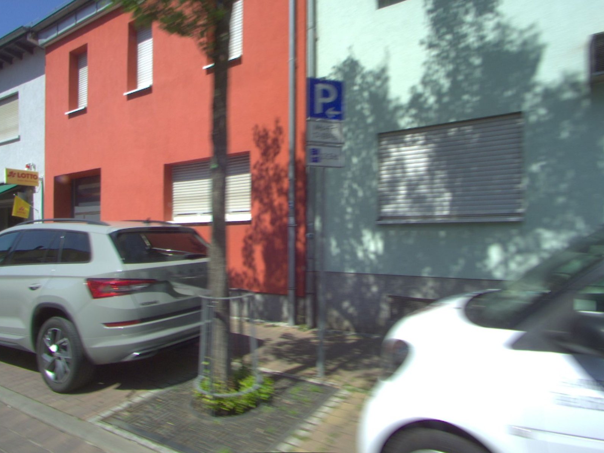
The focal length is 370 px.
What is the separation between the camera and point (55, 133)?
10.2 meters

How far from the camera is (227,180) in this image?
10.2 feet

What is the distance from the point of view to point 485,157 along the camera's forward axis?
4.88 meters

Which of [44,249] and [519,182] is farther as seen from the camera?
[519,182]

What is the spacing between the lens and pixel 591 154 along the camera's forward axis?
14.1ft

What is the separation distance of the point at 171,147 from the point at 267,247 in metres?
3.16

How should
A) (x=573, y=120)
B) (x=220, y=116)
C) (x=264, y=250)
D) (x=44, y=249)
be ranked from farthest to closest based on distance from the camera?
1. (x=264, y=250)
2. (x=573, y=120)
3. (x=44, y=249)
4. (x=220, y=116)

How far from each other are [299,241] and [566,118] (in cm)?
382

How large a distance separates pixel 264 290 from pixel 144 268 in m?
3.17

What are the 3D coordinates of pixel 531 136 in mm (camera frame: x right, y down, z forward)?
(2783, -1046, 4598)

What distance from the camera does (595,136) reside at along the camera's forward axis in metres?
4.29

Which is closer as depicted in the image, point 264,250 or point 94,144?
point 264,250

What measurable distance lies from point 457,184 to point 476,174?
254 mm

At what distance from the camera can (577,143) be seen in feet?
14.4

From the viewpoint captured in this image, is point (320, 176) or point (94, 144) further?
point (94, 144)

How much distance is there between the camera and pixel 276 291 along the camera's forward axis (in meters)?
6.22

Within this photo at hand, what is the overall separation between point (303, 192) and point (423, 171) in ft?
6.13

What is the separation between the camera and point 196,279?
153 inches

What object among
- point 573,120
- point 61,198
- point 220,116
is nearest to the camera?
point 220,116

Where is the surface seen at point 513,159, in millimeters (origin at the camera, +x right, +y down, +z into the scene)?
(2629, -795, 4714)

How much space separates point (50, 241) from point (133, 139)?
519 cm

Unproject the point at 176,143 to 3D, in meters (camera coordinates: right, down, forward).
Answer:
(-2.59, -1.64, 7.61)

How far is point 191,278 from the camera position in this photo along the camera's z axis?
381 cm
